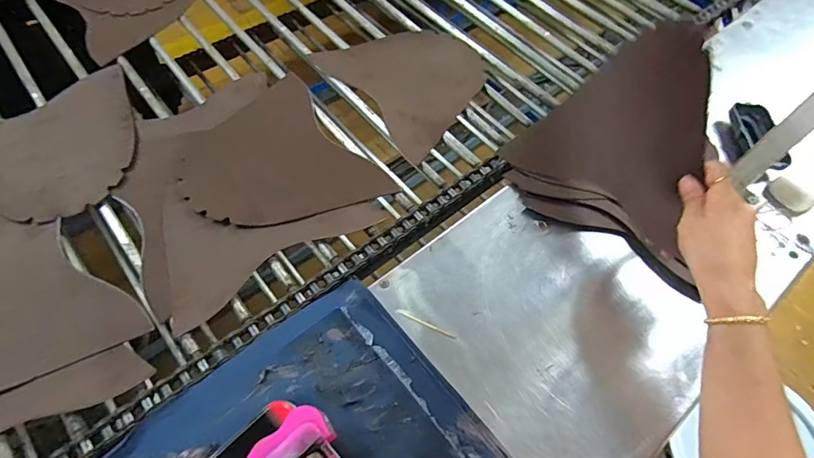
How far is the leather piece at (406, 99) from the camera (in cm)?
67.5
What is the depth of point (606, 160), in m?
0.402
